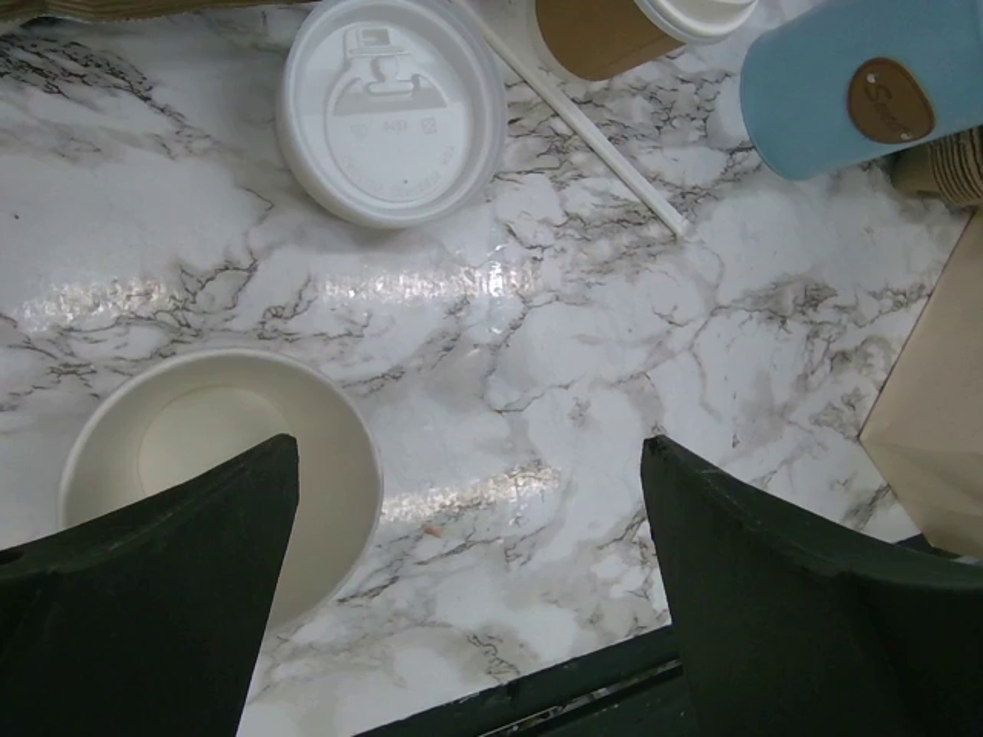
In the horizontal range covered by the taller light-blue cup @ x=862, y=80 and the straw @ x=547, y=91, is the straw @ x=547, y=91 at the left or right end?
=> left
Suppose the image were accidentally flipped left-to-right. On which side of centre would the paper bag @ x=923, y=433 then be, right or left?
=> left
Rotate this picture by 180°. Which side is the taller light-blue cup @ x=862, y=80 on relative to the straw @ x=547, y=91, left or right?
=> left
